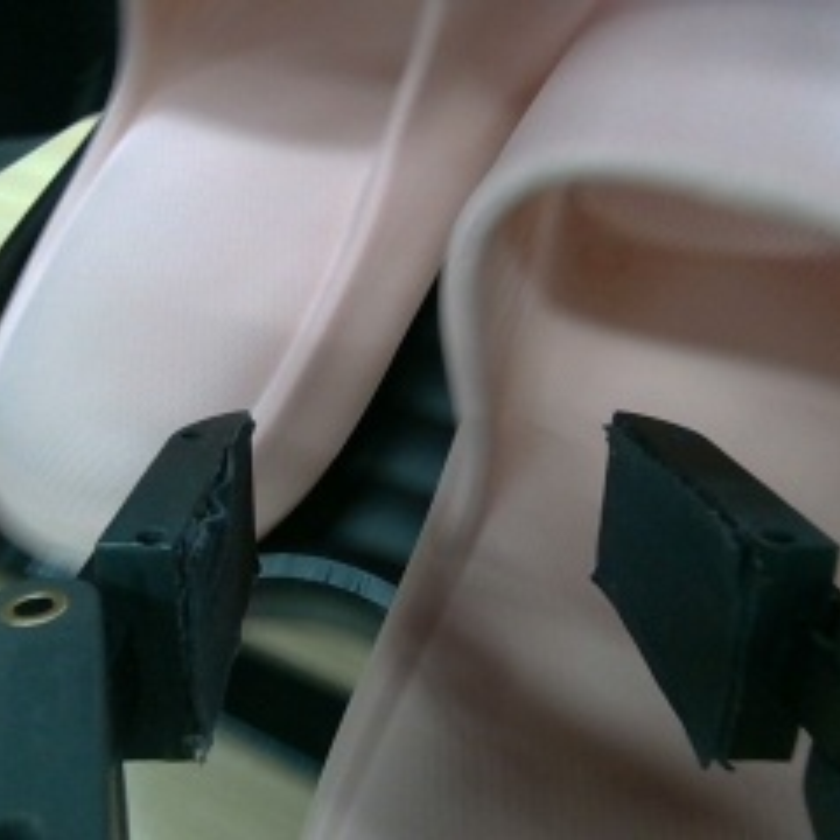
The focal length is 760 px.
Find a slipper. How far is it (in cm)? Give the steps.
Position in the image: (309, 124)
Opposite edges: (92, 150), (405, 330)
Span in pixels = √((405 − 92)² + (330 − 150)²) = 361 px
Actual span ≈ 9.0 cm
Distance from the camera = focal length × actual span ÷ span in pixels = 760 × 9.0 ÷ 361 = 18.9 cm
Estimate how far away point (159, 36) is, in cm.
18.9
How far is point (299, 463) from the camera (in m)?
0.161
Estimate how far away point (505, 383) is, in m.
0.178
